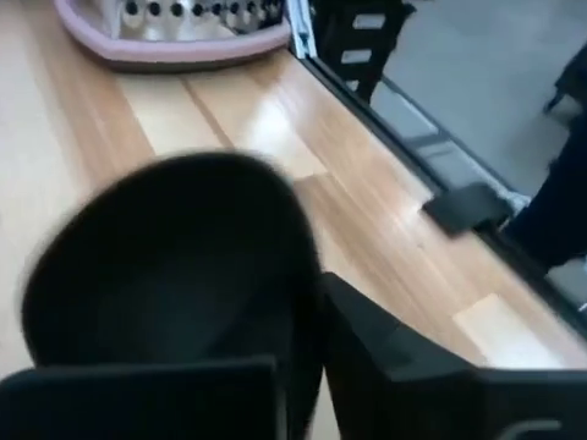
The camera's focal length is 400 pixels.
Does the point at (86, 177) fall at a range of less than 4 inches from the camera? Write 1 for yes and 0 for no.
0

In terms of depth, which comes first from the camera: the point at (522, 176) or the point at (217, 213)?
The point at (217, 213).

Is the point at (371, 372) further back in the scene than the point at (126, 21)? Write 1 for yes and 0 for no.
0

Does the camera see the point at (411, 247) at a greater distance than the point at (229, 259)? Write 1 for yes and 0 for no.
1

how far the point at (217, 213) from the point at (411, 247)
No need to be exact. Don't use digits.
Five inches.

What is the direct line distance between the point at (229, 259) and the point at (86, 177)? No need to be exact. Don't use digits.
Five inches.

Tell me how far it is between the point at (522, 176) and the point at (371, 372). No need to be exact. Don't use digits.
Eighty-three inches.

